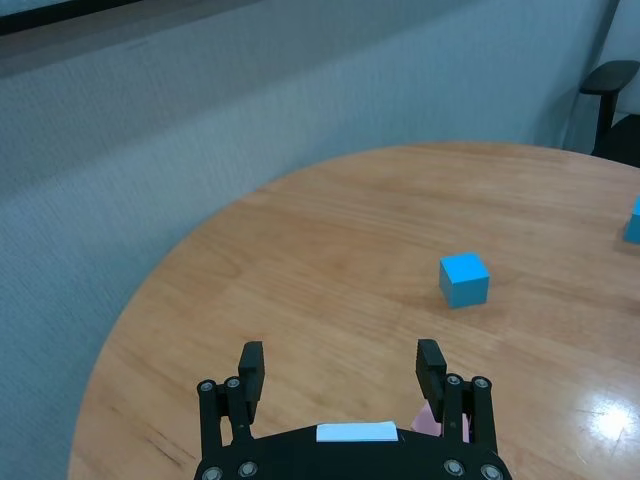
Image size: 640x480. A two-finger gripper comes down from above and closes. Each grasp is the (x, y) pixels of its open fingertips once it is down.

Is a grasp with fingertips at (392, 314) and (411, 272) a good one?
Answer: No

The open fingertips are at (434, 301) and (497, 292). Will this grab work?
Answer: Yes

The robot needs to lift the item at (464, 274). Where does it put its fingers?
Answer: [[430, 292], [493, 281]]

